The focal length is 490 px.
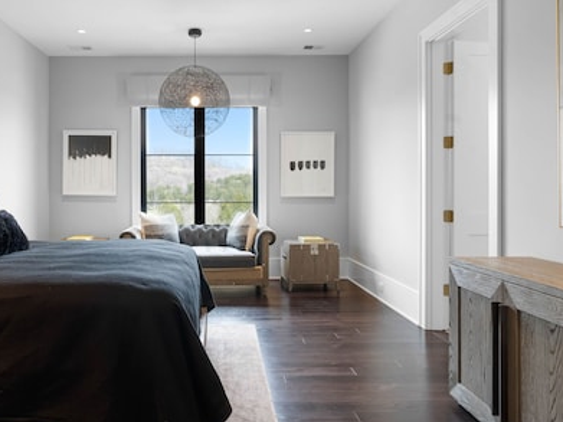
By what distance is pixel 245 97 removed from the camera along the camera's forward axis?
5.99 m

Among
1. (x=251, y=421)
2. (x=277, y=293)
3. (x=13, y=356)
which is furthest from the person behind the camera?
(x=277, y=293)

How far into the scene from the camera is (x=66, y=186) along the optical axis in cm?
579

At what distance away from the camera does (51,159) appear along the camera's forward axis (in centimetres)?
577

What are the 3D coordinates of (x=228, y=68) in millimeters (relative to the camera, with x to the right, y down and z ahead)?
(-670, -1775, 6016)

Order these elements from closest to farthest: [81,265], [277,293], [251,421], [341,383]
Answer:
1. [81,265]
2. [251,421]
3. [341,383]
4. [277,293]

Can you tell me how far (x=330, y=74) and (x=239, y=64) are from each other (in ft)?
3.75

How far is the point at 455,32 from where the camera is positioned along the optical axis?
3736 mm

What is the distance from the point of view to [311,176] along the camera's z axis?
6204 mm

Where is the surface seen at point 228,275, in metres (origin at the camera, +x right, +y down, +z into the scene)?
(-0.57, 0.67, 5.15)

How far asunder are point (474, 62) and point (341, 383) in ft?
8.77

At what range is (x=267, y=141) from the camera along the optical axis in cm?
614

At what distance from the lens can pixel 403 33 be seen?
4.43 metres

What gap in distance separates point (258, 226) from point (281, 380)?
9.48ft

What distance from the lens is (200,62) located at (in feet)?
19.6

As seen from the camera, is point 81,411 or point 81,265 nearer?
point 81,411

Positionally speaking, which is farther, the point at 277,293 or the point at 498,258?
the point at 277,293

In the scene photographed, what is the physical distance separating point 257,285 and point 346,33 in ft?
9.40

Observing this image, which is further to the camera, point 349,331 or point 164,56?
point 164,56

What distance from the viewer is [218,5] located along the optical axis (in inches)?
170

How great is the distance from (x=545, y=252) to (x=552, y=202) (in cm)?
25

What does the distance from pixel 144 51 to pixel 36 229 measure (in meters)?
2.45

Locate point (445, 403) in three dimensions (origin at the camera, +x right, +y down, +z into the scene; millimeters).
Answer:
(828, 987, 2697)
